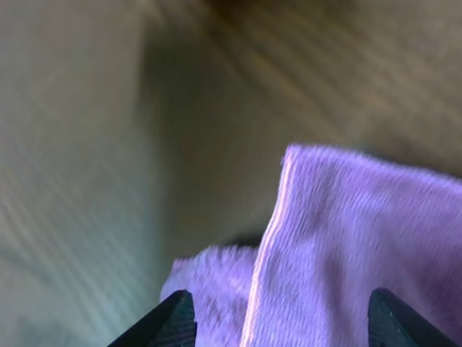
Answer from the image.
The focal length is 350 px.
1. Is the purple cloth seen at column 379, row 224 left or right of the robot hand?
Right, I think.
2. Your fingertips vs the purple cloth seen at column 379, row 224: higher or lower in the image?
In the image, the fingertips appear lower than the purple cloth seen at column 379, row 224.
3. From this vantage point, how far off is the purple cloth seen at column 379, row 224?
Around 179 mm.
